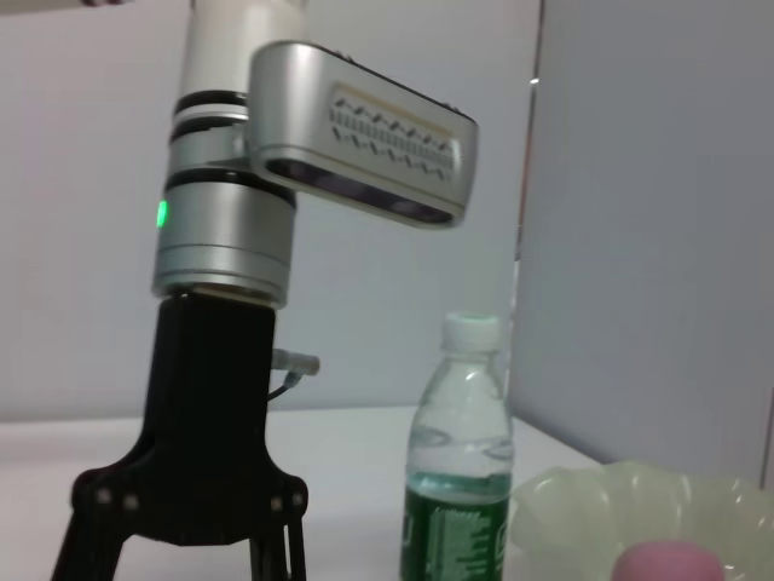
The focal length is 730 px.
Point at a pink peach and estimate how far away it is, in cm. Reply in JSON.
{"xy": [668, 563], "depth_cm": 41.3}
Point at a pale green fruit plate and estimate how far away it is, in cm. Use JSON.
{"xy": [605, 501], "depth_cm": 52.7}
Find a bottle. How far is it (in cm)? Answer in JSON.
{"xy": [460, 460], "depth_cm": 38.8}
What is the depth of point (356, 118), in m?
0.281
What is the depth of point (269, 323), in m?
0.316
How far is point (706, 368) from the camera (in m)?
0.623
